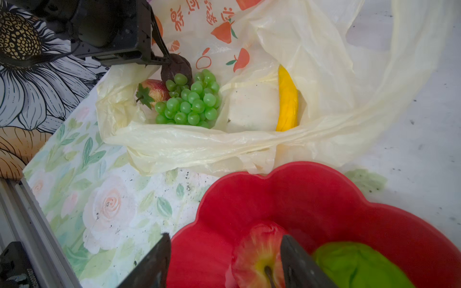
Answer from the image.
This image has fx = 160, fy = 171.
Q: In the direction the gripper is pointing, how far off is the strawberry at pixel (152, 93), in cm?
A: 23 cm.
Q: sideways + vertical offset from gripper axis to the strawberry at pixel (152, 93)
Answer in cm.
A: Left by 13 cm, up by 5 cm.
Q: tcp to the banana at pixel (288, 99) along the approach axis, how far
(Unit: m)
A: 0.16 m.
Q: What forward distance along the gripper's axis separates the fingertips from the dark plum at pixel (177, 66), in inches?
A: 10 in.
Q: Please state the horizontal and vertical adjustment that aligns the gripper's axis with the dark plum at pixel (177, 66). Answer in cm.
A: Left by 8 cm, up by 9 cm.
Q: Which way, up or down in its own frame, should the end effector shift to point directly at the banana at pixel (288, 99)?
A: Up.
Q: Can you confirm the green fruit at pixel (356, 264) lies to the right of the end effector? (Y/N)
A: Y.
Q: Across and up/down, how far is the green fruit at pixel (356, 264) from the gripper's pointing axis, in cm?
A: Right by 10 cm, down by 3 cm.
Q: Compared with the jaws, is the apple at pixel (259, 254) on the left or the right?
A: Right.
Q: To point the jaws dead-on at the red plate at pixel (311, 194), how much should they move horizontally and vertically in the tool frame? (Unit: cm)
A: Right by 9 cm, down by 3 cm.
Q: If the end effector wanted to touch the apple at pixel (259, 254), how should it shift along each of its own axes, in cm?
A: Right by 3 cm, down by 4 cm, forward by 2 cm.
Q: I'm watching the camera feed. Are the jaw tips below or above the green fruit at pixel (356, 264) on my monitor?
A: Above.
